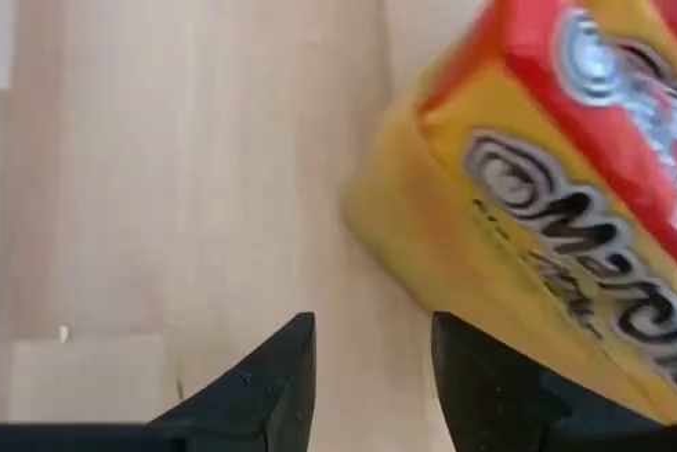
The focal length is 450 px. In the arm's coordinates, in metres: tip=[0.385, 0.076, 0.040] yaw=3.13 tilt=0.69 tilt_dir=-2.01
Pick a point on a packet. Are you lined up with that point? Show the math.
Packet: at (558, 205)
Where the gripper would land, going straight down: (316, 342)
Offset right in the picture ≈ 0.036 m
Offset up in the picture ≈ 0.028 m
Picture right, in the arm's axes = (cos(yaw), sin(yaw)) = (cos(3.13), sin(3.13)) = (-1.000, 0.012)
Picture up, in the arm's axes = (-sin(yaw), cos(yaw)) = (-0.012, -1.000)
Move = offset right · picture right + offset up · picture up = 0.036 · (-1.000, 0.012) + 0.028 · (-0.012, -1.000) = (-0.036, -0.028) m
Target = tip + move = (0.385, 0.076) + (-0.036, -0.028) = (0.349, 0.048) m
Distance to move = √((-0.036)² + (-0.028)²) = 0.046 m
Lined up (within 0.02 m)? 0.046 ≥ 0.02, so no
